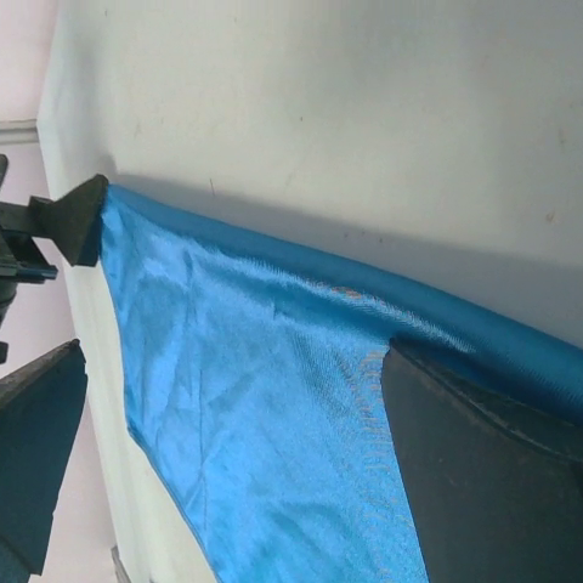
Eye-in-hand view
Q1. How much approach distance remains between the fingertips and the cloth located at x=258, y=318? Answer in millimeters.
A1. About 50 mm, forward only.

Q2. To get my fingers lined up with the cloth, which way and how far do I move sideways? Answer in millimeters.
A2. That's 10 mm right.

